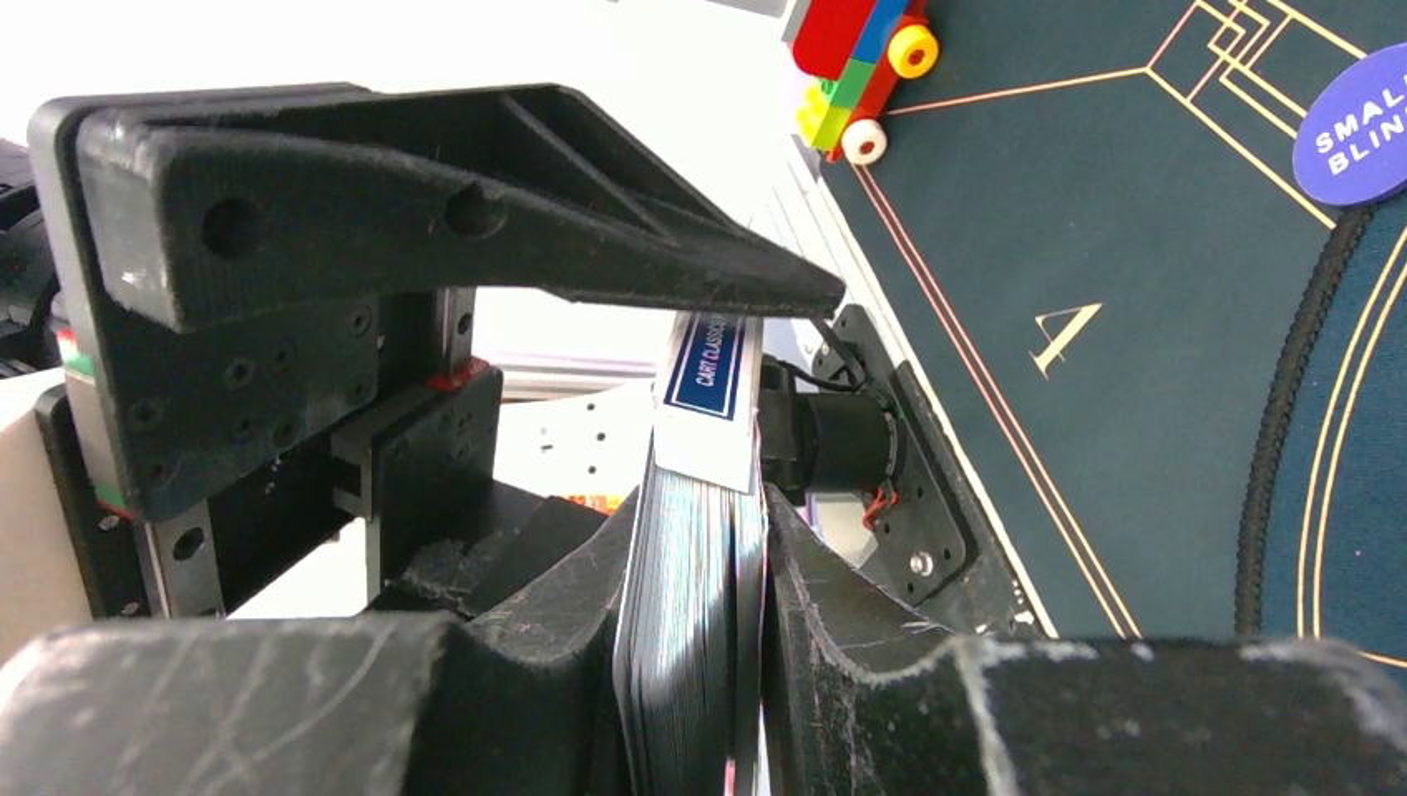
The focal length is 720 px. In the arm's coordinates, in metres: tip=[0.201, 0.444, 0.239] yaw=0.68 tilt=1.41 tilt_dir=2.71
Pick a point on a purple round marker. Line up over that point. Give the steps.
Purple round marker: pixel (1351, 141)
Where the gripper would land: (707, 535)
Offset right in the image ≈ 0.031 m
Offset up in the image ≈ 0.126 m
Image right, in the arm's axes = (cos(yaw), sin(yaw)) = (cos(0.68), sin(0.68)) = (0.778, 0.629)
Image up, in the arm's axes = (-sin(yaw), cos(yaw)) = (-0.629, 0.778)
Move = offset right * image right + offset up * image up = 0.031 * (0.778, 0.629) + 0.126 * (-0.629, 0.778) = (-0.055, 0.118) m
Goal = tip + move = (0.201, 0.444) + (-0.055, 0.118) = (0.146, 0.562) m
Length of the move = sqrt((-0.055)^2 + 0.118^2) = 0.130 m
Already lined up (within 0.02 m)? 0.130 >= 0.02, so no
